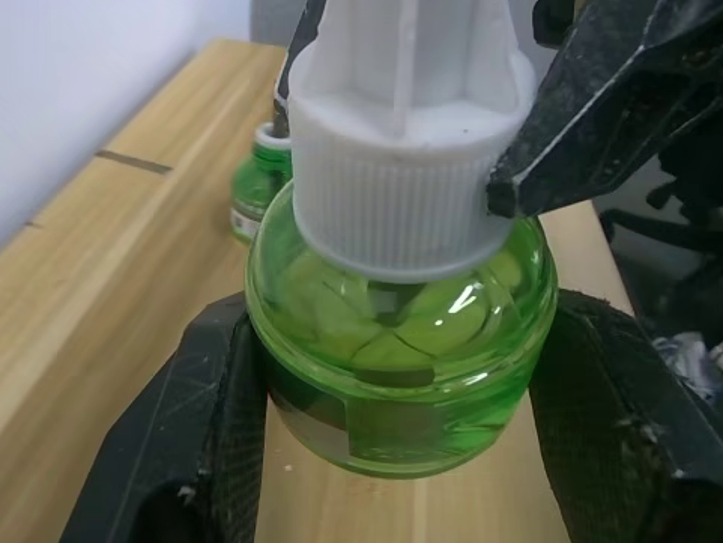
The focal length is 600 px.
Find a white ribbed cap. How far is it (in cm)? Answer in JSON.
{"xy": [414, 83], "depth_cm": 5.6}
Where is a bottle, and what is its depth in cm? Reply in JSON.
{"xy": [263, 172], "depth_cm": 28.5}
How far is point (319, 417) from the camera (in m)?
0.077
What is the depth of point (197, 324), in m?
0.079
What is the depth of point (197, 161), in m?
0.358
